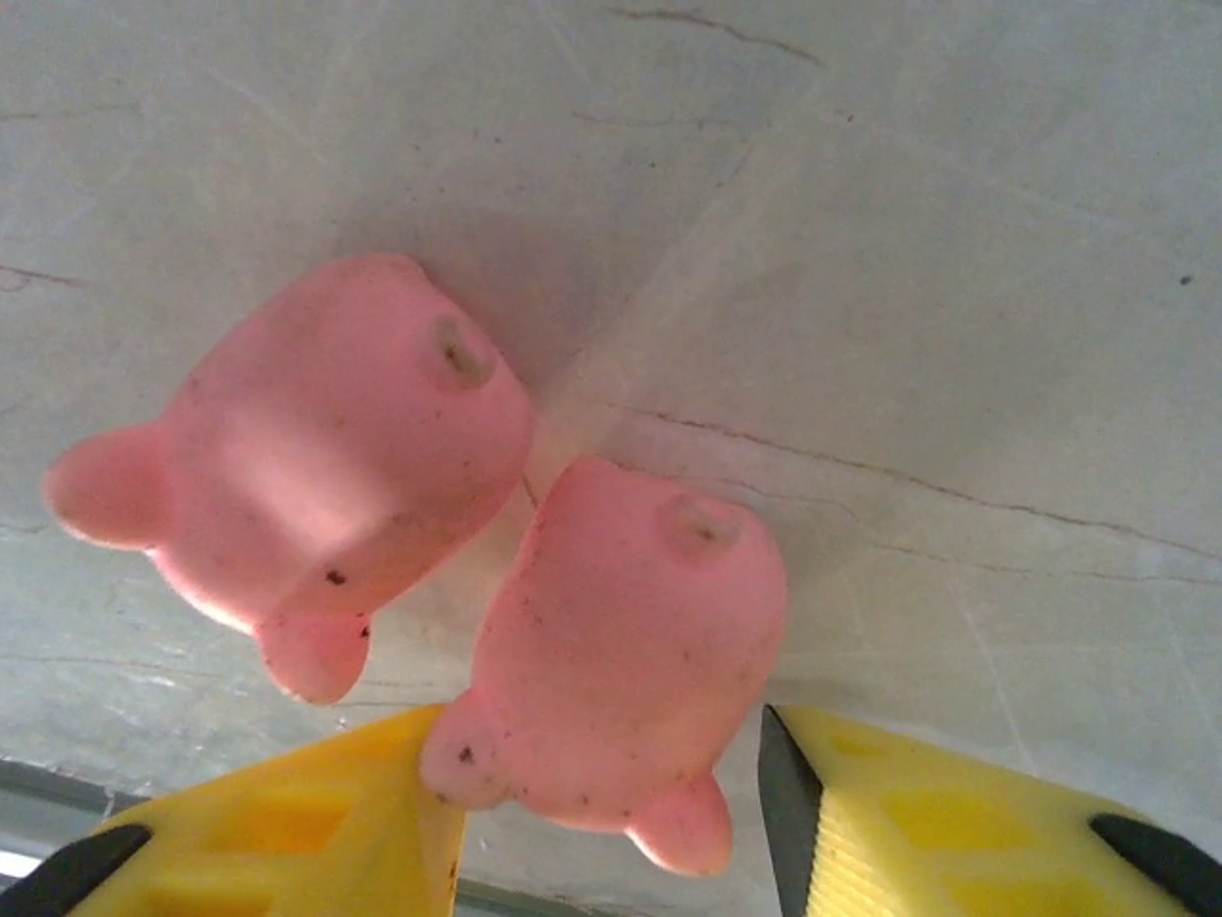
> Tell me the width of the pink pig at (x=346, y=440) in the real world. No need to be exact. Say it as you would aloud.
four centimetres
